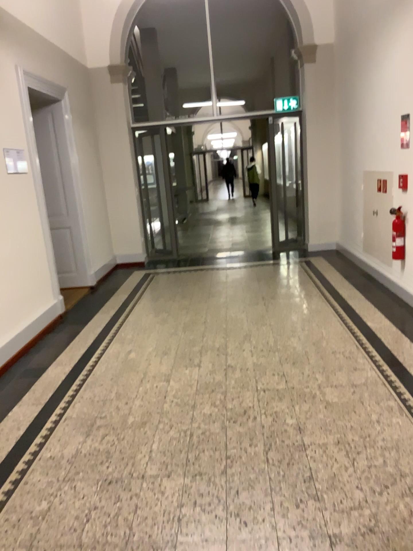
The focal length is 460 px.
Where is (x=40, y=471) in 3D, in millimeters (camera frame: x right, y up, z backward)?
(-840, -1029, -2354)

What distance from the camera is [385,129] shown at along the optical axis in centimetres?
472

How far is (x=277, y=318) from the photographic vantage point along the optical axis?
438 cm

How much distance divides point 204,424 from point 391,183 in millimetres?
3409

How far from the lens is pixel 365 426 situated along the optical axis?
2475 millimetres

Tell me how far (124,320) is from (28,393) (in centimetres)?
153

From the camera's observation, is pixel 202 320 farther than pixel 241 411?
Yes

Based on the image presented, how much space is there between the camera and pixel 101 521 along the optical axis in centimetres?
197

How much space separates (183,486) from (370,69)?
4.55 meters

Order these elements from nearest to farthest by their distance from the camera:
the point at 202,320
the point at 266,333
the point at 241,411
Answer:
the point at 241,411, the point at 266,333, the point at 202,320

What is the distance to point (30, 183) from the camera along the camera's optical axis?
14.0 feet

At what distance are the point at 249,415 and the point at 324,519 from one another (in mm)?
878

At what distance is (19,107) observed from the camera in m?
4.25

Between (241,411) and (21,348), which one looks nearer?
(241,411)

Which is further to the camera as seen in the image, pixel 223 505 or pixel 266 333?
pixel 266 333

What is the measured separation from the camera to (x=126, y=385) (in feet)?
10.6

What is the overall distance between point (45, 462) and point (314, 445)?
1400 millimetres

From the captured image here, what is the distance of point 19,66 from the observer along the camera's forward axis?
14.3 feet

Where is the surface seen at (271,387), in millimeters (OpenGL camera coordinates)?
(426, -767, -3004)

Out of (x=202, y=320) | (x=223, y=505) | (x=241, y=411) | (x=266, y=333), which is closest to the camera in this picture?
(x=223, y=505)

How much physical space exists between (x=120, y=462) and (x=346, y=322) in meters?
2.48

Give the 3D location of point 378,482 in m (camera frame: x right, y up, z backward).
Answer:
(0.77, -0.94, -2.05)

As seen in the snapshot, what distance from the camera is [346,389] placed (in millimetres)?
2885
